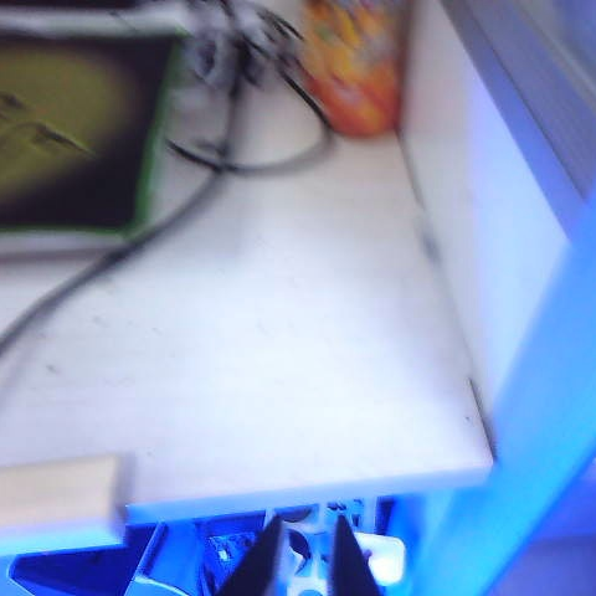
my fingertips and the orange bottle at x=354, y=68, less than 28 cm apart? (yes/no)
no

